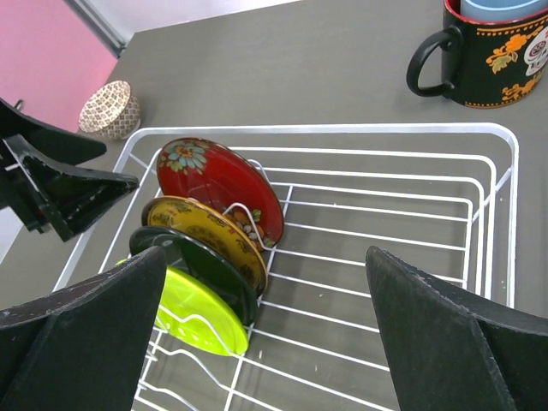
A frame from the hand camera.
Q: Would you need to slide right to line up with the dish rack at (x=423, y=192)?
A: Yes.
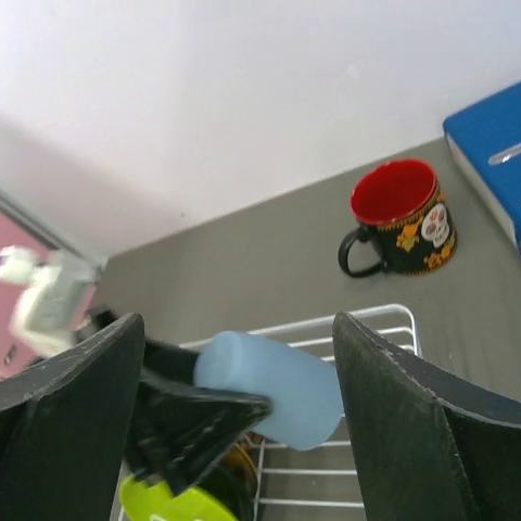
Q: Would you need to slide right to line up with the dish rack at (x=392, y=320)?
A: Yes.
